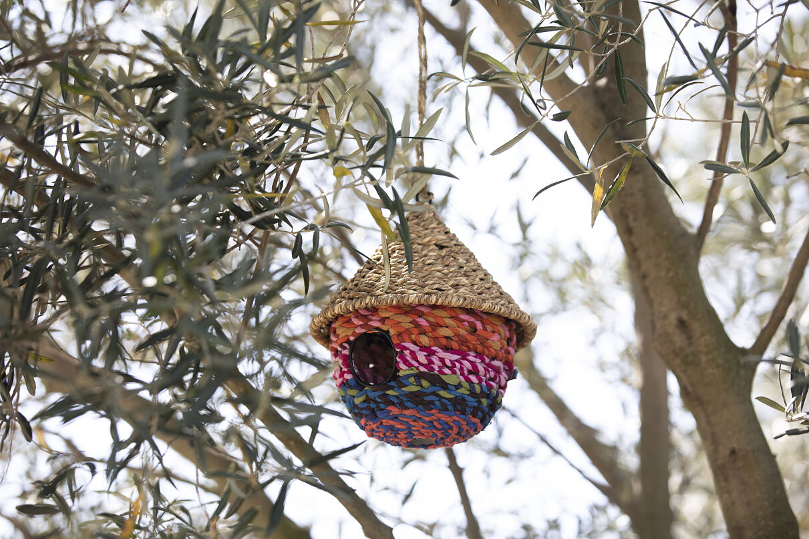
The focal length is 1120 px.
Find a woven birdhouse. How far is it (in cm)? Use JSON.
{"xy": [423, 340], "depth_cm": 88.4}
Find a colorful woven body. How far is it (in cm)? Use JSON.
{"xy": [427, 373], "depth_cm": 88.5}
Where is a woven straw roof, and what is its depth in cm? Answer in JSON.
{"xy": [424, 281], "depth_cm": 90.2}
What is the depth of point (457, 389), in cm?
89.3
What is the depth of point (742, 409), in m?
1.151
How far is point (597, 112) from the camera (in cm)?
113.1
